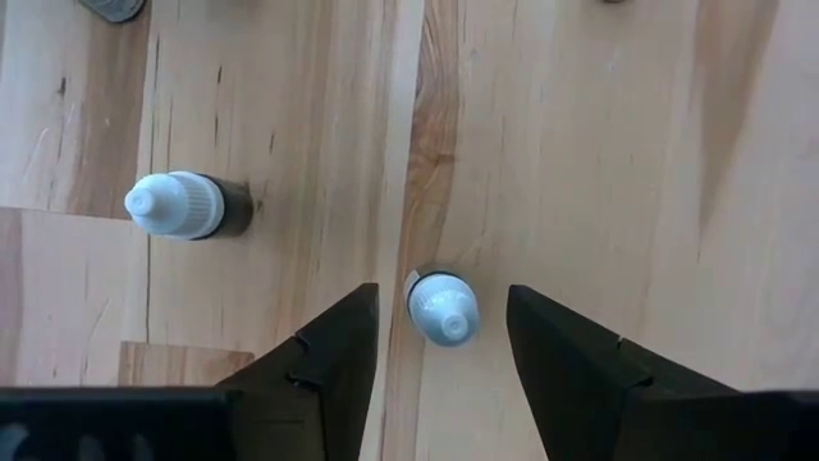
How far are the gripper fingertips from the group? 12 mm.
